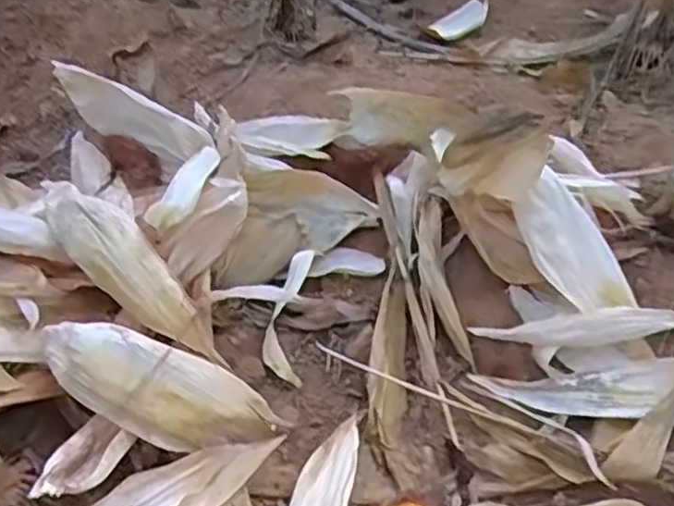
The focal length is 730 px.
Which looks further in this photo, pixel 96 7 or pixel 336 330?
pixel 96 7

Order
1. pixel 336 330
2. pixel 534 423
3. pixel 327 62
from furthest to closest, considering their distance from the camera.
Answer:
pixel 327 62
pixel 336 330
pixel 534 423

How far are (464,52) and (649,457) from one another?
87.7cm

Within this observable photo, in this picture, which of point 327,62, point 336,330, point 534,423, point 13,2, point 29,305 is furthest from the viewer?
point 13,2

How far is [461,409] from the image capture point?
2.400ft

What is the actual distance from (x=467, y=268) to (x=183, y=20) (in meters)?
0.790

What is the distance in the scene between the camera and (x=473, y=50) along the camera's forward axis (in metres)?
1.340

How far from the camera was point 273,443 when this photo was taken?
0.633 meters

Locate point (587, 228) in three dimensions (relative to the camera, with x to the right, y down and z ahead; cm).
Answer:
(27.2, -2.6, 78.9)

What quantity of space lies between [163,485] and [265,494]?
102 millimetres

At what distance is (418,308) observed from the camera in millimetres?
806

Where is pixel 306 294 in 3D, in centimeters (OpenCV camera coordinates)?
(-3.6, 4.9, 84.7)

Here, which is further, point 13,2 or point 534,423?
point 13,2

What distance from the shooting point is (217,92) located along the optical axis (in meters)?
1.117

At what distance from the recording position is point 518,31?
1409mm

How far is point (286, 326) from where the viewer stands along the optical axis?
82.0cm

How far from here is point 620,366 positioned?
739 millimetres

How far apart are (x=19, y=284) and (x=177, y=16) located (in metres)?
0.835

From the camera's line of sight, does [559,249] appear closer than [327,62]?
Yes

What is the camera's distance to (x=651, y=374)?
72.5cm

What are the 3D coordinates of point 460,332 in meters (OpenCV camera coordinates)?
(0.136, 0.087, 0.796)

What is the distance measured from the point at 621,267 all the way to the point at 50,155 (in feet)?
2.565

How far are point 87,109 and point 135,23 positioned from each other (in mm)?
573
